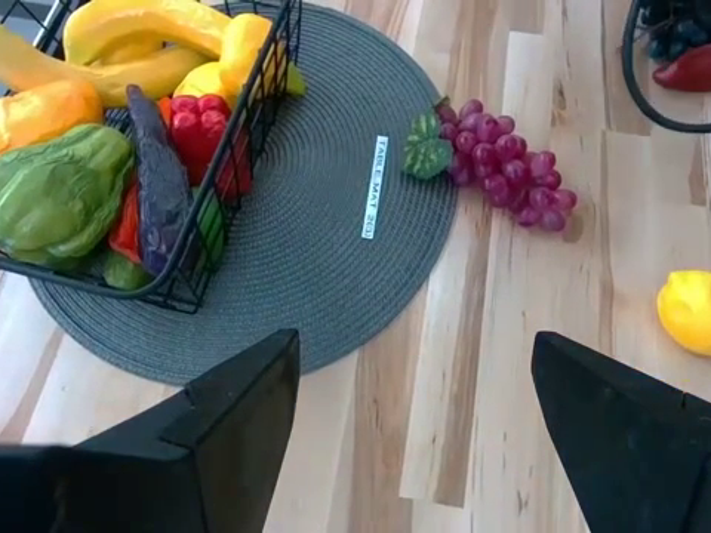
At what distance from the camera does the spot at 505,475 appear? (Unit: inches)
Estimated at 13 in.
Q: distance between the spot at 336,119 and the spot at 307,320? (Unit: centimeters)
They're about 18 cm apart.
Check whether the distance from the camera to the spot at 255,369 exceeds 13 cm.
No.
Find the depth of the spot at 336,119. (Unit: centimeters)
Roughly 43 cm from the viewpoint.
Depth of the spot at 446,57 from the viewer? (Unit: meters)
0.45 m.
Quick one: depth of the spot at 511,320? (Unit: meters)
0.36 m, roughly.
